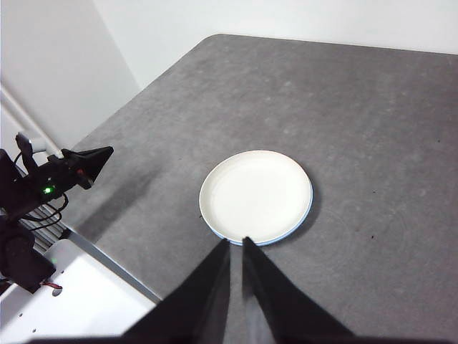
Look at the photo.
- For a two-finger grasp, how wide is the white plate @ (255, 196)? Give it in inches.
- Best guess: 7.8 inches.
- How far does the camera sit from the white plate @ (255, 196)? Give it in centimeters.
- Depth: 59.6 centimeters.
